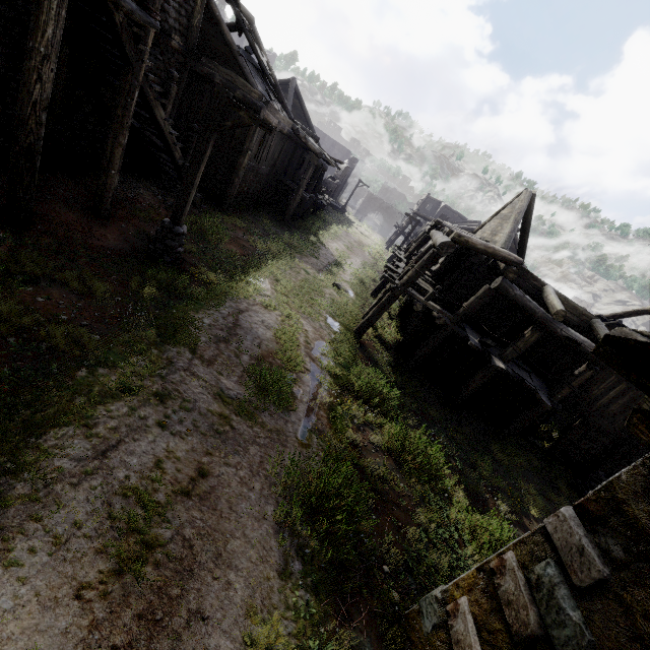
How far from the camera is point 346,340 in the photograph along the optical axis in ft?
39.7

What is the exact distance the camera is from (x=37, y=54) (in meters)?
5.92

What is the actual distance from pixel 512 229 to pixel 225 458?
48.3 feet

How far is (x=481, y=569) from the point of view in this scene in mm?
4047

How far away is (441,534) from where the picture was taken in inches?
267

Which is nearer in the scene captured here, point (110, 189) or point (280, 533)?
point (280, 533)

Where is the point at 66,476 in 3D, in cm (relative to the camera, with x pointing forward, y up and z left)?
(383, -179, 304)

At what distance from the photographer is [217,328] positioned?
807 centimetres

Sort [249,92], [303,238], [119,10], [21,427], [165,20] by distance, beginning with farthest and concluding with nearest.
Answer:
[303,238]
[249,92]
[165,20]
[119,10]
[21,427]

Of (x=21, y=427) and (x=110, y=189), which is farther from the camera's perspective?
(x=110, y=189)

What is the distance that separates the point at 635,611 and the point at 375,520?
3.46 m

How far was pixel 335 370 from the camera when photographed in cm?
961

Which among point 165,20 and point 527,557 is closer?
point 527,557

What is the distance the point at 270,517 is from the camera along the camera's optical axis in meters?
4.79

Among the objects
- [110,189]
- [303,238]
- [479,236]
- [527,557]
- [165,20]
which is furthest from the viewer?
[303,238]

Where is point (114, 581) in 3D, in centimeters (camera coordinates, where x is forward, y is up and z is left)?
(332, -262, 215)

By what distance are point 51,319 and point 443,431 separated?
11.0 metres

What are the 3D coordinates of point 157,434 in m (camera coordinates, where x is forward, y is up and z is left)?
(4.91, -1.65, 2.52)

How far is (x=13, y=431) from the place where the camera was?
3.97 m

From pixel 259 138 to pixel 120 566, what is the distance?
17.9 m

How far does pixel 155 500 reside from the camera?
416 cm

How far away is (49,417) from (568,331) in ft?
46.0

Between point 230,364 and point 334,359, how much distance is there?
3942 mm
